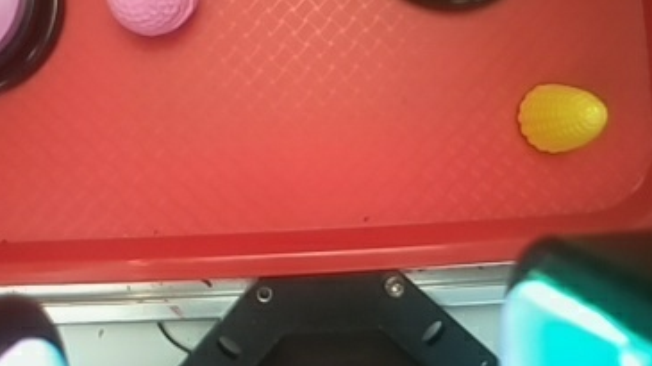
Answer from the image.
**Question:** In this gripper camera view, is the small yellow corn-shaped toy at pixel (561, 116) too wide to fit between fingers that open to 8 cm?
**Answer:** No.

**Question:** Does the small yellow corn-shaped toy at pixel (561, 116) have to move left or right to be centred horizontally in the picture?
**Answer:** Left.

